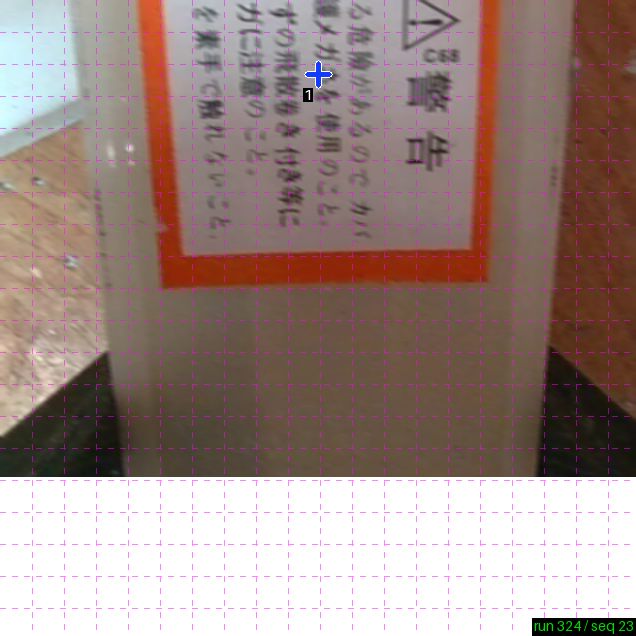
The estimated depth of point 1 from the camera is 61 mm.
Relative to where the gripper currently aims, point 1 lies 2 mm to the left and 51 mm up.
